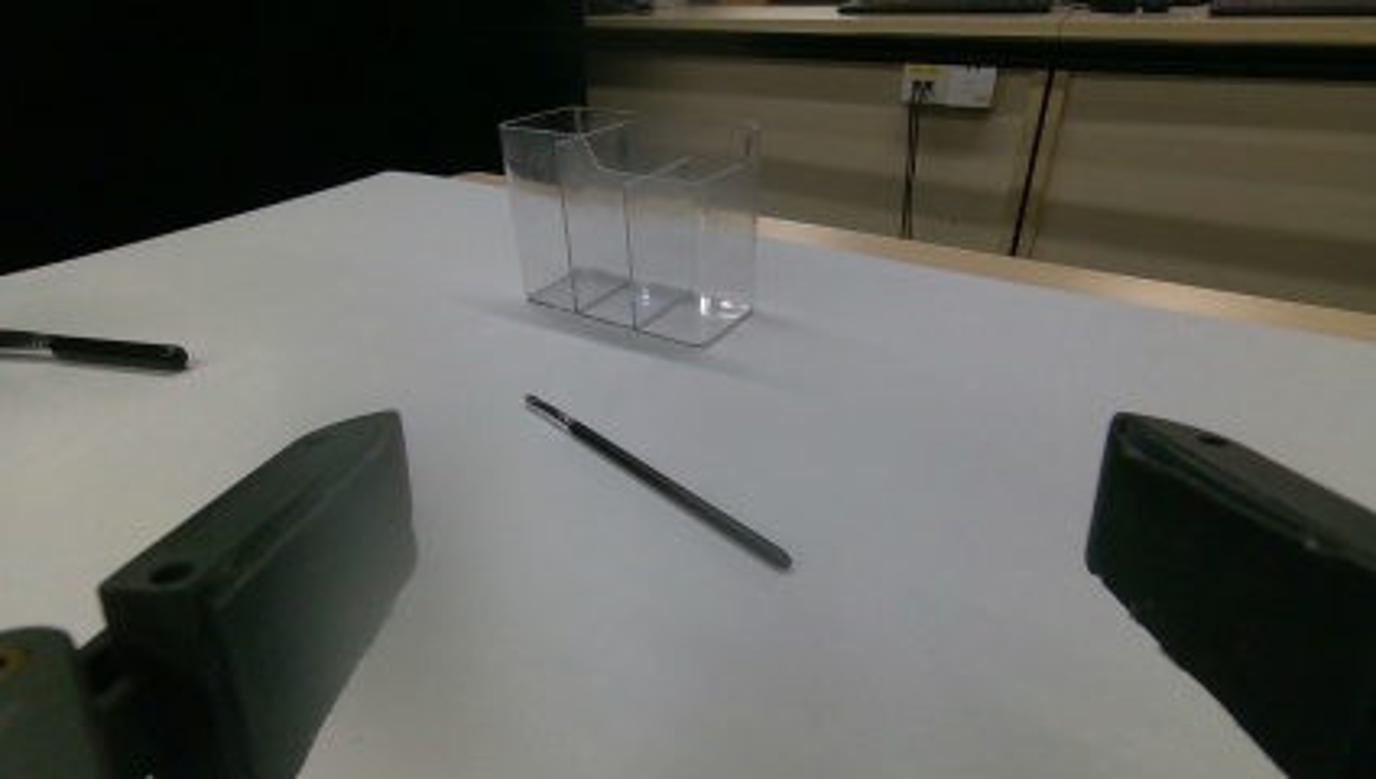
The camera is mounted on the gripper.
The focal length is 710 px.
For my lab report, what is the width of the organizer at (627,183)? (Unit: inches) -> About 5.1 inches
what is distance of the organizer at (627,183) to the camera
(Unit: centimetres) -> About 33.2 centimetres
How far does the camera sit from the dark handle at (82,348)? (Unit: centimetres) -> About 35.6 centimetres
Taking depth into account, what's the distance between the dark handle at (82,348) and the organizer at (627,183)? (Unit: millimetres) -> About 291 millimetres
